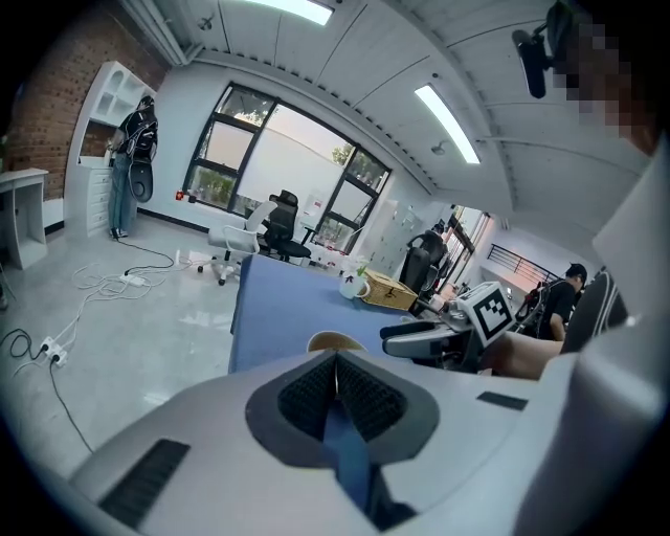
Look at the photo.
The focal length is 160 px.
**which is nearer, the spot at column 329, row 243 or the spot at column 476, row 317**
the spot at column 476, row 317

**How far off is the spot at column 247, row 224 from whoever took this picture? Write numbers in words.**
one hundred sixty-six centimetres

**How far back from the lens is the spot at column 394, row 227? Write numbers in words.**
two hundred ninety-four centimetres

